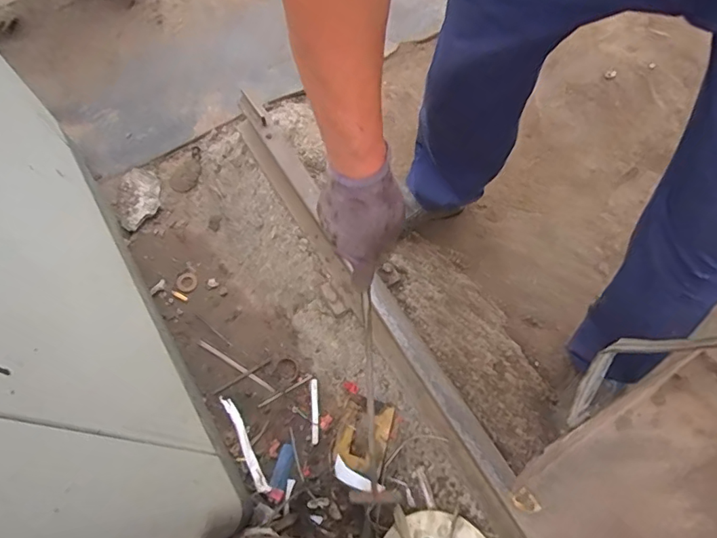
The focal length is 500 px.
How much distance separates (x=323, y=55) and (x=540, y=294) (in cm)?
84.3

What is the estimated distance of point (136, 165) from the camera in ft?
3.802

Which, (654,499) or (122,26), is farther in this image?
(122,26)

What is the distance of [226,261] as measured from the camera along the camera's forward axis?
109.4 centimetres

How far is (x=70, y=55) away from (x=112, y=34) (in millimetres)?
123

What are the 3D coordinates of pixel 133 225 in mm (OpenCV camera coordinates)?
(-510, -98, 1107)

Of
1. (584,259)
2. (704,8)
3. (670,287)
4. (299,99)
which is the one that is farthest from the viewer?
(299,99)

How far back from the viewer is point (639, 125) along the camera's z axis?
48.42 inches

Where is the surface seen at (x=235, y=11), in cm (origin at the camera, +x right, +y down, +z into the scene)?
(-33.3, -68.9, 134.4)

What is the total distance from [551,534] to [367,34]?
1.984ft

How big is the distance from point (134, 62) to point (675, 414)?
1392mm

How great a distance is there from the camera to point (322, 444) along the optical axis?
0.938 m

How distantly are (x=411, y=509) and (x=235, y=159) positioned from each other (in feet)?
2.596

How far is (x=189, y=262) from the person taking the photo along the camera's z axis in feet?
3.565

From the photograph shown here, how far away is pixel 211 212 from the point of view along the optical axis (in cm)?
112.0

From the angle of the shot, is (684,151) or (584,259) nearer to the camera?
(684,151)

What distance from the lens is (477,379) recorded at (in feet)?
3.067

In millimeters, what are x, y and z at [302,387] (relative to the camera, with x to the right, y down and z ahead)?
(-113, 234, 980)

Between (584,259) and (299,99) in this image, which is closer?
(584,259)

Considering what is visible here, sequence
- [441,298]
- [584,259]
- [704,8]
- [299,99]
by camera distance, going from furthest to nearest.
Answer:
[299,99], [584,259], [441,298], [704,8]

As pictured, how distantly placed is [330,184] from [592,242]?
0.805 meters

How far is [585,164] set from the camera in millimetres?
1201

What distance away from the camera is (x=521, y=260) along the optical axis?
1.111m
